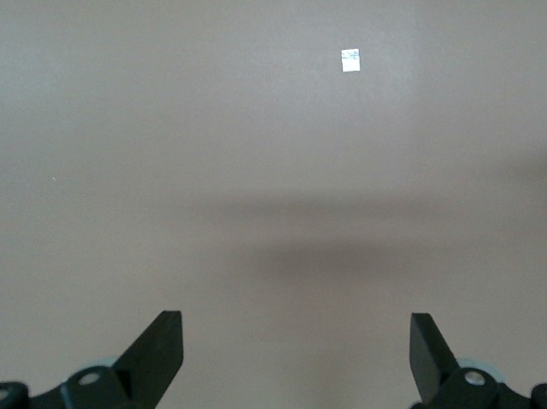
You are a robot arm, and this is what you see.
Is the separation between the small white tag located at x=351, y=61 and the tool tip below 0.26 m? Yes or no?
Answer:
No
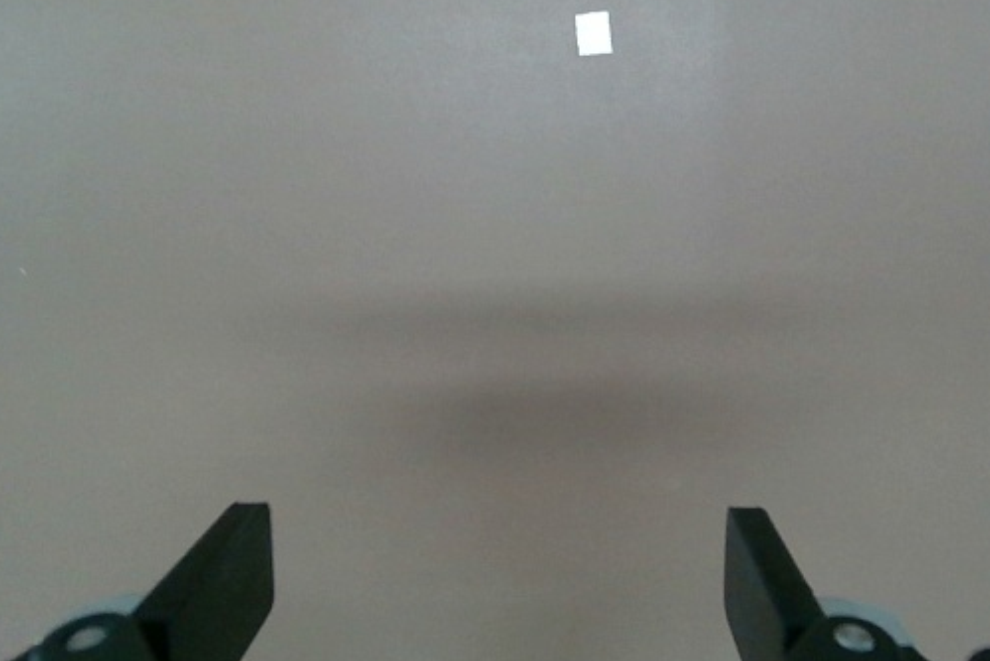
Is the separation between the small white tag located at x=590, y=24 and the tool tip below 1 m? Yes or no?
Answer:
Yes
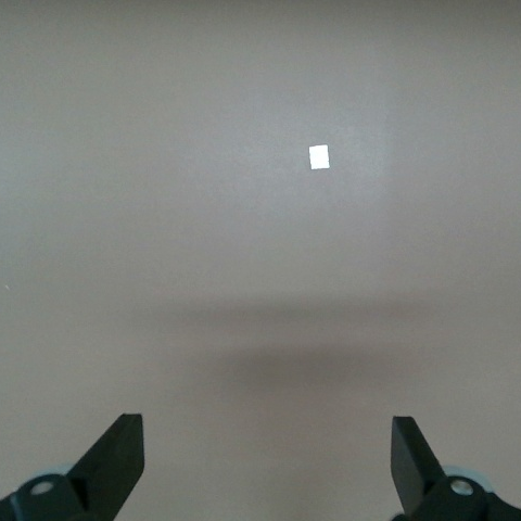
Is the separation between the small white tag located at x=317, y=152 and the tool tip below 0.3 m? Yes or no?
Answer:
No
